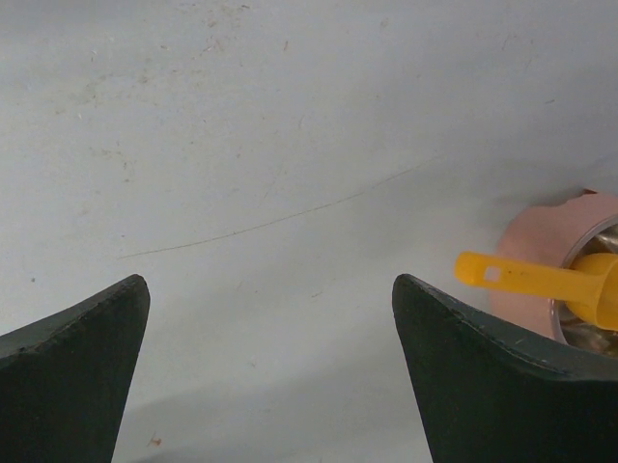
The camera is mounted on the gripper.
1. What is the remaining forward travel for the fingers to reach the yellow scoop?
~90 millimeters.
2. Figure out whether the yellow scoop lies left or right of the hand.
Right.
